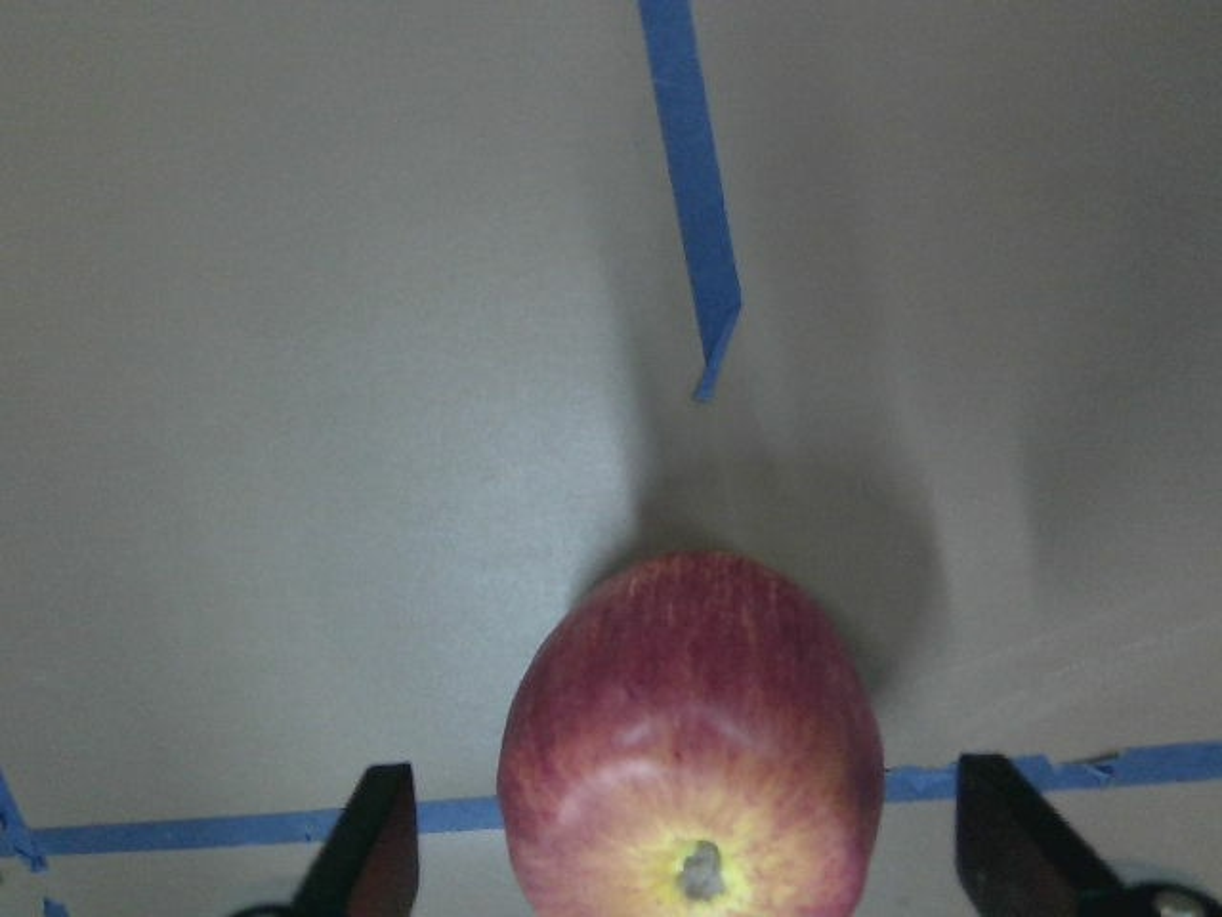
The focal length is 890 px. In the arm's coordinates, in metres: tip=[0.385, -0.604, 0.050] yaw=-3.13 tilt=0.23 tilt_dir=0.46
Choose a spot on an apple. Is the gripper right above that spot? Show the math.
Apple: at (690, 768)
Going straight down, the gripper lands at: (680, 778)
Error right in the picture ≈ 0.002 m
Error up in the picture ≈ 0.003 m
Picture right, in the arm's axes = (cos(yaw), sin(yaw)) = (cos(-3.13), sin(-3.13)) = (-1.000, -0.012)
Picture up, in the arm's axes = (-sin(yaw), cos(yaw)) = (0.012, -1.000)
Move = error right × picture right + error up × picture up = 0.002 × (-1.000, -0.012) + 0.003 × (0.012, -1.000) = (-0.002, -0.003) m
New position = tip + move = (0.385, -0.604) + (-0.002, -0.003) = (0.383, -0.607) m
Length of the move = √((-0.002)² + (-0.003)²) = 0.004 m
Lined up (within 0.02 m)? 0.004 < 0.02, so yes
